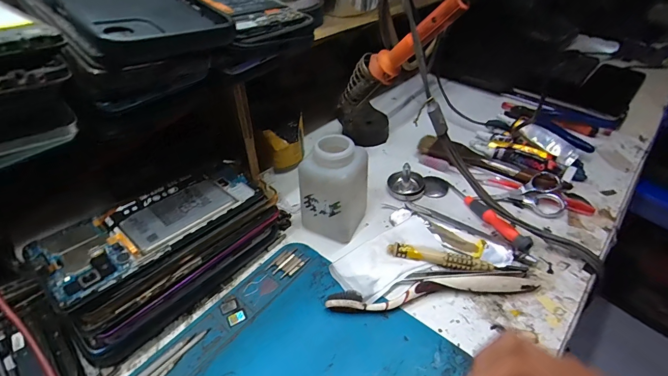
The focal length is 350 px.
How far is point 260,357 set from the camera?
0.851 ft

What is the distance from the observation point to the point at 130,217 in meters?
0.26

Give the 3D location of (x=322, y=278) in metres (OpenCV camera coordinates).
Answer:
(-0.011, 0.080, 0.311)

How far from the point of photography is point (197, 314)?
0.29 meters

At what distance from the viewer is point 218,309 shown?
289 millimetres

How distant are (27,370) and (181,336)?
9.4cm

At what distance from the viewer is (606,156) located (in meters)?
0.45

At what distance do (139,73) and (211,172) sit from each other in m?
0.11

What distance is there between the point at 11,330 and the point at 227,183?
0.18 meters

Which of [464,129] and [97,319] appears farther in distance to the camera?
[464,129]

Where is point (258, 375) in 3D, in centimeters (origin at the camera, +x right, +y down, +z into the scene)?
(-5.4, 13.3, 25.0)

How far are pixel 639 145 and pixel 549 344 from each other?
348 mm

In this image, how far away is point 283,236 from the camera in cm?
34.9

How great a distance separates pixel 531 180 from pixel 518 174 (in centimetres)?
1.6

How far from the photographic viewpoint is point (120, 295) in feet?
0.76

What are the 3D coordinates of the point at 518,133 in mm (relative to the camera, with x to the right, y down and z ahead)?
(242, -71, 461)

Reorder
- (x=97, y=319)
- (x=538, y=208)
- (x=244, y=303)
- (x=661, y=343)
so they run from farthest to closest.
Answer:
(x=661, y=343), (x=538, y=208), (x=244, y=303), (x=97, y=319)

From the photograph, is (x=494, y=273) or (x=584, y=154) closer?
(x=494, y=273)

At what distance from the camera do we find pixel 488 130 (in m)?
0.48

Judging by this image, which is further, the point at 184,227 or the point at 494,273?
the point at 494,273

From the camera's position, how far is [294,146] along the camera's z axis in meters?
0.41

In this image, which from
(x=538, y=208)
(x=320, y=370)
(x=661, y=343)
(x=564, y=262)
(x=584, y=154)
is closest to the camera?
(x=320, y=370)

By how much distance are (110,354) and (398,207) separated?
0.28 meters
